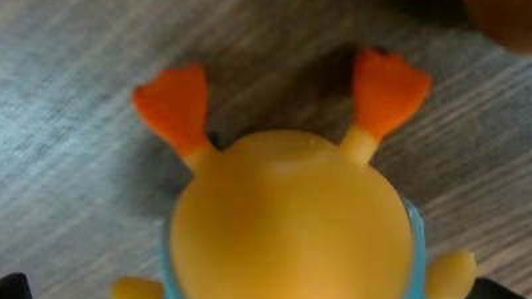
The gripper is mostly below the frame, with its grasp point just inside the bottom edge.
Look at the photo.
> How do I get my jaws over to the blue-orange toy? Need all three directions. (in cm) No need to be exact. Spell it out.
right one centimetre / up two centimetres / back two centimetres
